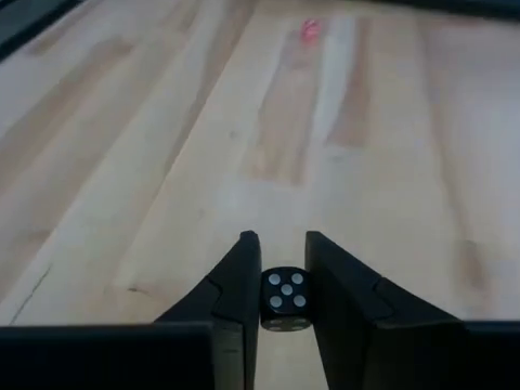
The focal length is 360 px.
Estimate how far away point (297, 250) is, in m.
0.199
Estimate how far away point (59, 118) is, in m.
0.259
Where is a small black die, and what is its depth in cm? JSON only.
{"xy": [285, 297], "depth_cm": 9.1}
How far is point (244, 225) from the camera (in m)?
0.207
